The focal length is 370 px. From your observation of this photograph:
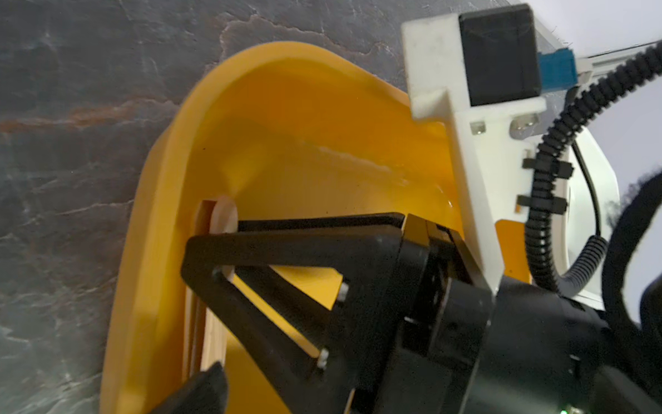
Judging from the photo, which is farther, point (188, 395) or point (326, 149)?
point (326, 149)

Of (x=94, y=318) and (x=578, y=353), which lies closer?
(x=578, y=353)

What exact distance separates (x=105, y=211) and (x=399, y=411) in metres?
0.12

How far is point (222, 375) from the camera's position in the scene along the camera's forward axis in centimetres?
10.7

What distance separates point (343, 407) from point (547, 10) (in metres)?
0.54

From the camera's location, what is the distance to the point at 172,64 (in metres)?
0.17

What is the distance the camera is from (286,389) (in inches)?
4.61

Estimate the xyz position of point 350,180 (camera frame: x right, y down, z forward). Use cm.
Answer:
(1.3, -1.6, 22.8)

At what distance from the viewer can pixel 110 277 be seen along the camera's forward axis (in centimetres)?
15.7

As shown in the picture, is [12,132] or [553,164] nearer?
[553,164]

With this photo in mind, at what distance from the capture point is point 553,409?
0.327ft

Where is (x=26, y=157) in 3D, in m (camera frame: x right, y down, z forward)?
(-0.097, -0.016, 0.142)

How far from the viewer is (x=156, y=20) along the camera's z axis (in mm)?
163

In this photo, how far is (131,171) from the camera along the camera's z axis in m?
0.16

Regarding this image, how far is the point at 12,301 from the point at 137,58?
88mm

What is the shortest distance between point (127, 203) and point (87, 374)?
57 millimetres

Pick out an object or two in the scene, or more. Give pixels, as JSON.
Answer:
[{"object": "box wall", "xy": [286, 111]}]

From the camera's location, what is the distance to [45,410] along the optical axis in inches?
5.80
